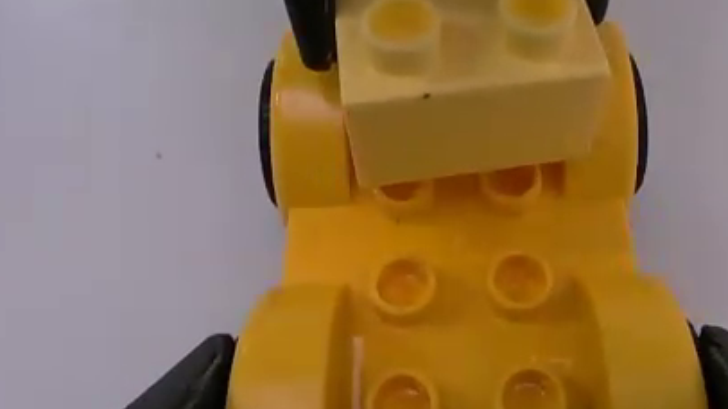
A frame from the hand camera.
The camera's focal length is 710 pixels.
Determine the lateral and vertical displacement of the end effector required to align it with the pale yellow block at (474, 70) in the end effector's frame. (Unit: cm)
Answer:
0.0 cm to the right / 4.0 cm up
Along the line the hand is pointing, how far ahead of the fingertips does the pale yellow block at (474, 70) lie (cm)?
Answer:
around 1.1 cm
